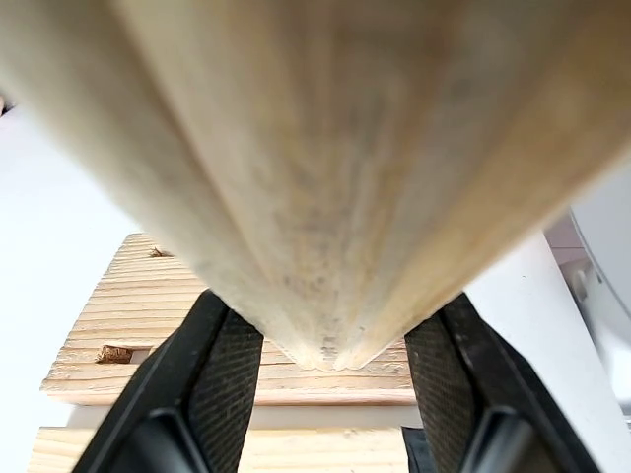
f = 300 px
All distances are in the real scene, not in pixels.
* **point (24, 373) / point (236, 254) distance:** 11 inches.
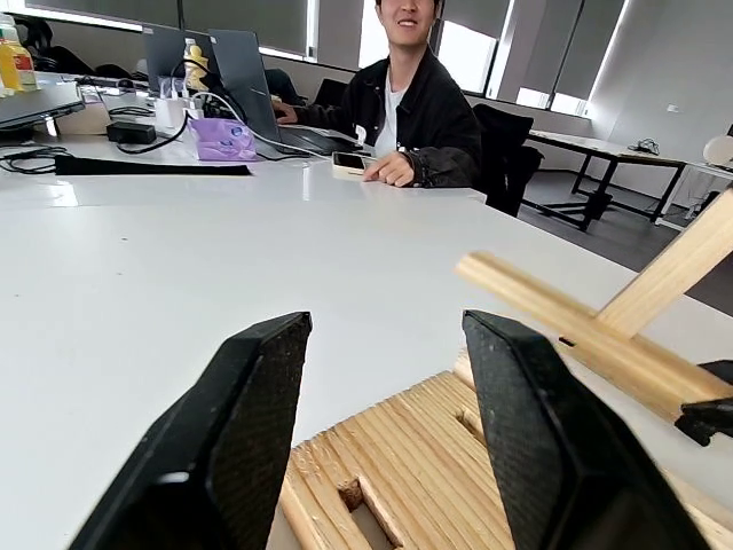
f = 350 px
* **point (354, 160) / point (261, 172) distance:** 10 inches.
